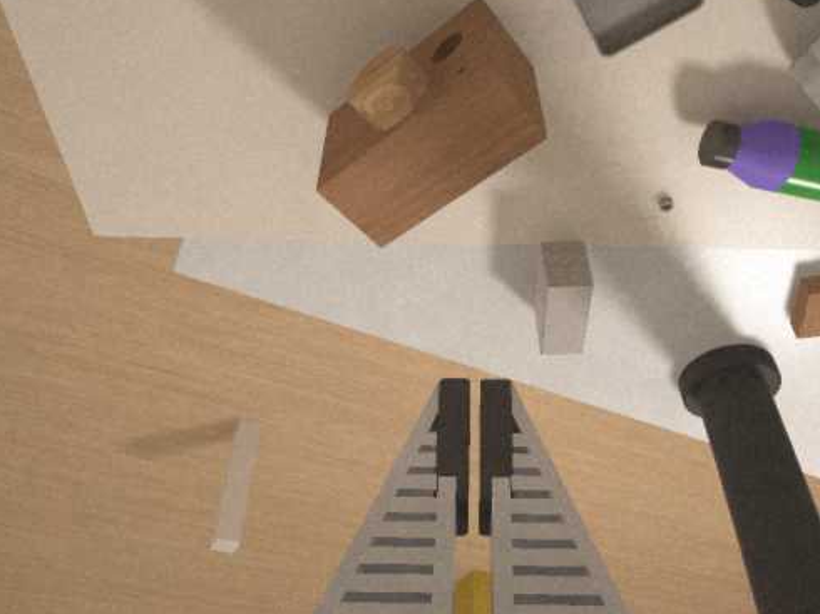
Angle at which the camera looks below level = 46 degrees
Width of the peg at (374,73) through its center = 0.041 m
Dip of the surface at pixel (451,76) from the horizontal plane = 90 degrees
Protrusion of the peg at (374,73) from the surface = 0.022 m
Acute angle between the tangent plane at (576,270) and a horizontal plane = 90 degrees
